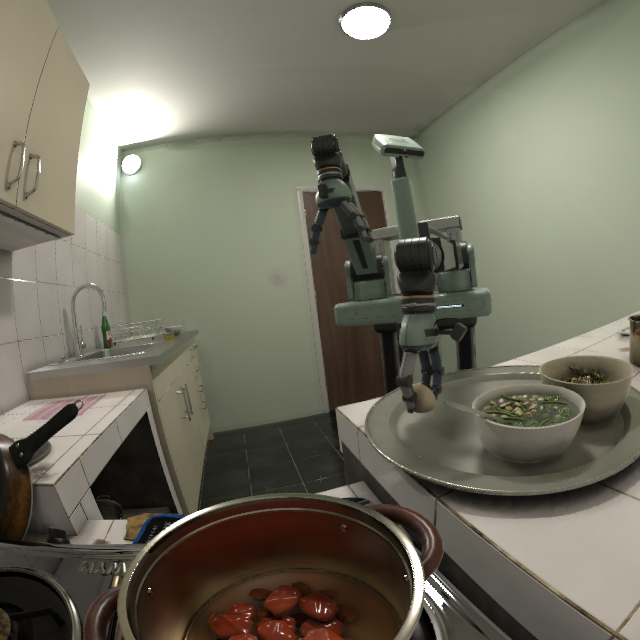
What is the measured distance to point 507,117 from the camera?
5.783 ft

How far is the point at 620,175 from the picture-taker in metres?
1.096

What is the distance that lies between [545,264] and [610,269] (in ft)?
1.683

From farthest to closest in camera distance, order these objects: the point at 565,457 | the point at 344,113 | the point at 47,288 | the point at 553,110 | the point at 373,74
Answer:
the point at 344,113 > the point at 373,74 > the point at 553,110 > the point at 47,288 > the point at 565,457

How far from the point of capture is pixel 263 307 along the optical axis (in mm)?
2675

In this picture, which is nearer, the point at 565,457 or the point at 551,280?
the point at 565,457

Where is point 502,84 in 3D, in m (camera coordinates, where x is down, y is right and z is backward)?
(-1.749, 1.356, -1.682)

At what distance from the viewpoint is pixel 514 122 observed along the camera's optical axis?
1.720 metres

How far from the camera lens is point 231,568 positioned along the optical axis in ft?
0.687

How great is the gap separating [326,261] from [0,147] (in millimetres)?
2521

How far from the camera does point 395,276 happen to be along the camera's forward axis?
2.976 meters

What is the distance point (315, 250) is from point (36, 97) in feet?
3.328

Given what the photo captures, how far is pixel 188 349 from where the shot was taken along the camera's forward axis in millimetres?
2015

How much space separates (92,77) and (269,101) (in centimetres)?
132.6

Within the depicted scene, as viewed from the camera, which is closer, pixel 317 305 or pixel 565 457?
pixel 565 457

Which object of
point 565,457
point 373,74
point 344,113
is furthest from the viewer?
point 344,113

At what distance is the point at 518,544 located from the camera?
8.18 inches

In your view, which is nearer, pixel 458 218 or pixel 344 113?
pixel 458 218

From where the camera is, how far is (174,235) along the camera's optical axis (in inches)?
96.45

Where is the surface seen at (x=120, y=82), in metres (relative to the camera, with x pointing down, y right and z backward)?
(-1.518, -1.275, -1.391)

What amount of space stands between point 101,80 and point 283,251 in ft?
6.503

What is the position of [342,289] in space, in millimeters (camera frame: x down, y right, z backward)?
(-270, 199, -2855)

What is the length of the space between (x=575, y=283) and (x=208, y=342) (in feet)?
8.989
